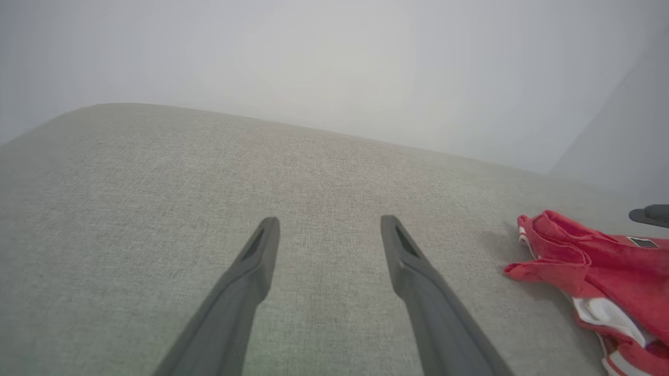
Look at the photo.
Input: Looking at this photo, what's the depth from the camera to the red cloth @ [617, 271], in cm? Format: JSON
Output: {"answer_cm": 19.2}
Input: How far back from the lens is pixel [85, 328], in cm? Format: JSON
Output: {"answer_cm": 13.4}
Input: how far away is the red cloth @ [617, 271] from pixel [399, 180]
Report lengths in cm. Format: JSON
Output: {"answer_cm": 20.1}
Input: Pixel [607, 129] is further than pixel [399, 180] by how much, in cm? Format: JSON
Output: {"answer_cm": 32.3}
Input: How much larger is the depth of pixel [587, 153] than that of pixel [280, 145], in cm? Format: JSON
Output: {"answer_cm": 32.8}
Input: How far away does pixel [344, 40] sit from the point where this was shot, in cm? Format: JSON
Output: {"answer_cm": 49.4}
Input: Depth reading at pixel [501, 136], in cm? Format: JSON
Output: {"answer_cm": 62.9}
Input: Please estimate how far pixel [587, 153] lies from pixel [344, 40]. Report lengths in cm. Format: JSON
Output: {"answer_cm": 70.9}
